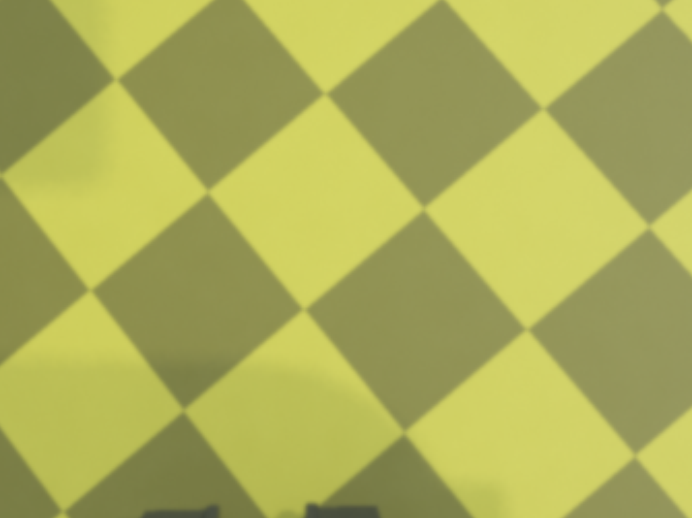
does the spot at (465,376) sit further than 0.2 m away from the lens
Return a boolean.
false
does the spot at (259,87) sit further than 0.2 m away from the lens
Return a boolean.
false
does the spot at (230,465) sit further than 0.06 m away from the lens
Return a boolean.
true
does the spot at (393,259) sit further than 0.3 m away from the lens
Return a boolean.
false
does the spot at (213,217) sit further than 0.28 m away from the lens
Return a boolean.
false
